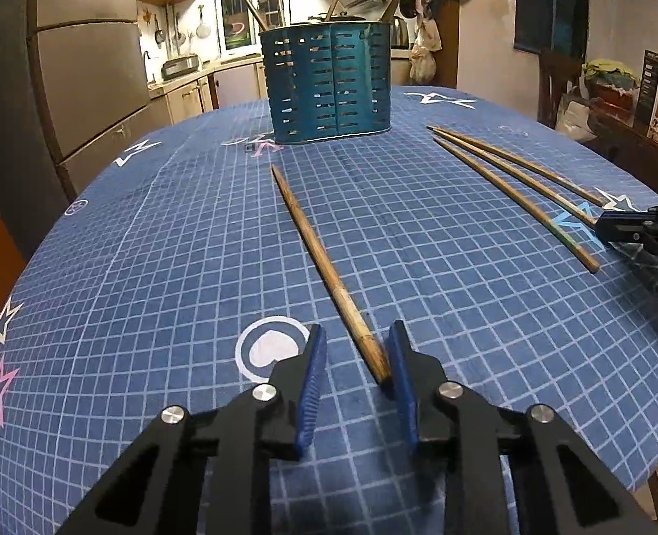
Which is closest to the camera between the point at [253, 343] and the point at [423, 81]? point at [253, 343]
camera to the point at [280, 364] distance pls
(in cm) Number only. 9.3
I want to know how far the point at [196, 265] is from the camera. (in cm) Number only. 18.4
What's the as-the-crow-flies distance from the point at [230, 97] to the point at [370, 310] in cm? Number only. 300.8
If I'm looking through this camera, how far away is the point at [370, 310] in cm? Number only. 14.3
